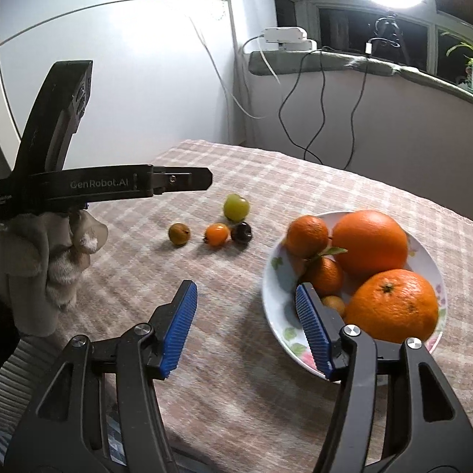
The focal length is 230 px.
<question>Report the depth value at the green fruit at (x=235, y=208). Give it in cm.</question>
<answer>27.1cm.</answer>
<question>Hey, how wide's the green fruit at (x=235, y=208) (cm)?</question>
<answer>Around 3.2cm across.</answer>
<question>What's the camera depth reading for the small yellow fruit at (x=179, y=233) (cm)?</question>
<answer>About 25.6cm.</answer>
